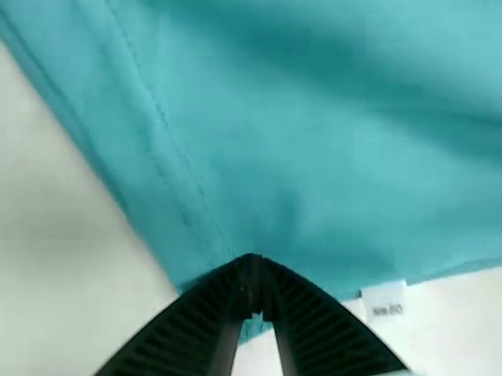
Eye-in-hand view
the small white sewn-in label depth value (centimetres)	13
